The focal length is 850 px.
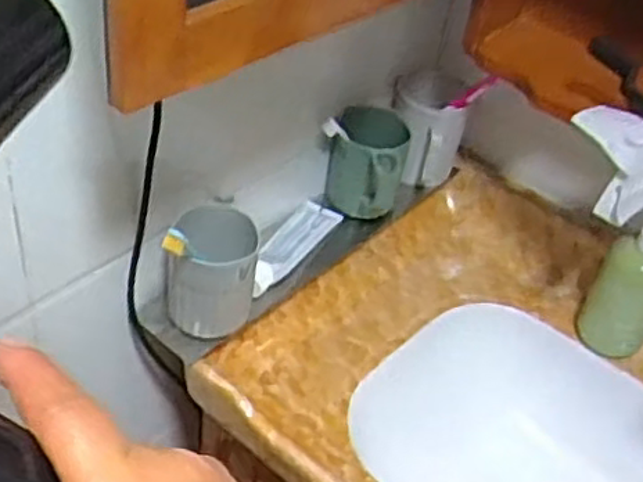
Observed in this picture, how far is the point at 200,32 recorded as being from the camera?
537 mm

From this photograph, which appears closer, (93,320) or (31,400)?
(31,400)

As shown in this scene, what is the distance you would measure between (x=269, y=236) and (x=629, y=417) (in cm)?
47.7

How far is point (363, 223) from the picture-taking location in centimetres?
102.1

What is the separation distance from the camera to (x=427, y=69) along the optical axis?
1.09 meters

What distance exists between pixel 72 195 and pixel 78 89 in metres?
0.10

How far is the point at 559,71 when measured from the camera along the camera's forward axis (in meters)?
0.94

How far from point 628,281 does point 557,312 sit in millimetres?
118

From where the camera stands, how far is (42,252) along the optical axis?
71.7 centimetres

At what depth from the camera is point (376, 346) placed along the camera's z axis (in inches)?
37.47

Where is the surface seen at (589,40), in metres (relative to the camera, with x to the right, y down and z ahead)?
(0.301, -0.225, 0.968)

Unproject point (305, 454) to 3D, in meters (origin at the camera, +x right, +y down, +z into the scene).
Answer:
(-0.015, 0.198, 0.786)

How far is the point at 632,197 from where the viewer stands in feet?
2.63

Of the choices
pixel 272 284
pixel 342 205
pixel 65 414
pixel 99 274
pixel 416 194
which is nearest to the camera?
pixel 65 414

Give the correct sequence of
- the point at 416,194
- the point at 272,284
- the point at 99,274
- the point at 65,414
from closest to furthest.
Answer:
the point at 65,414, the point at 99,274, the point at 272,284, the point at 416,194

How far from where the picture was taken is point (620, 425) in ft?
3.38

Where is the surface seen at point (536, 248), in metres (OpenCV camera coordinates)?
(0.281, 0.010, 1.123)

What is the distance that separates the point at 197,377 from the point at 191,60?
38.5cm

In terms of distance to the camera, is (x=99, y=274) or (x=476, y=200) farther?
(x=476, y=200)

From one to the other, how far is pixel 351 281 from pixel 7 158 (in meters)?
0.46

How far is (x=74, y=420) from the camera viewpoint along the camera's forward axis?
0.816 ft

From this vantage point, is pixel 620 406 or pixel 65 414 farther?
pixel 620 406
